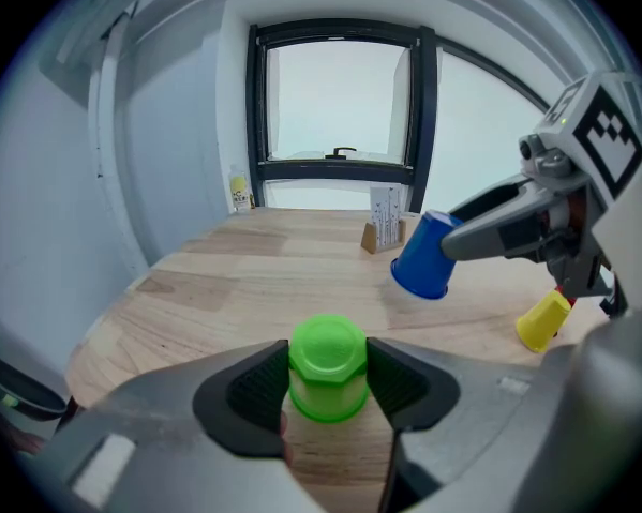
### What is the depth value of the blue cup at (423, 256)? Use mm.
139

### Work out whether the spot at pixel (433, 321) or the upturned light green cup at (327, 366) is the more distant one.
spot at pixel (433, 321)

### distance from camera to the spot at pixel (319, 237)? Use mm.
409

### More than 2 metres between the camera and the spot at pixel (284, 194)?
no

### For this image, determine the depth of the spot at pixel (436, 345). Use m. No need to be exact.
0.15

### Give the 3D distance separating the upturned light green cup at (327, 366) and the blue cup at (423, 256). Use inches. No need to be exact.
5

